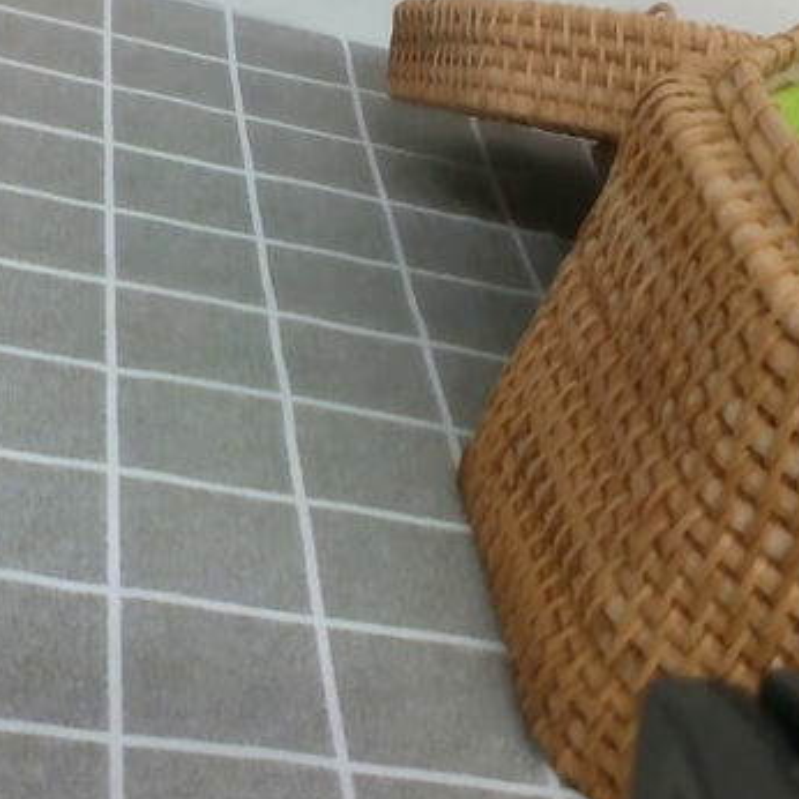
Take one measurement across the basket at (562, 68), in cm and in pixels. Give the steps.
Actual size ≈ 4.6 cm
Edge pixels: (567, 133), (573, 6)
Size in pixels = √((573 - 567)² + (133 - 6)²) = 127 px
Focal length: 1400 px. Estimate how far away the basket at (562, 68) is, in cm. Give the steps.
Depth = focal length · actual size / size in pixels = 1400 · 4.6 / 127 = 50.7 cm
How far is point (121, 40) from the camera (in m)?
0.63
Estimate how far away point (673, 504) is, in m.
0.34
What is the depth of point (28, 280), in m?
0.47
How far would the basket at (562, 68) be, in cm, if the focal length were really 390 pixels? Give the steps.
Depth = focal length · actual size / size in pixels = 390 · 4.6 / 127 = 14.1 cm
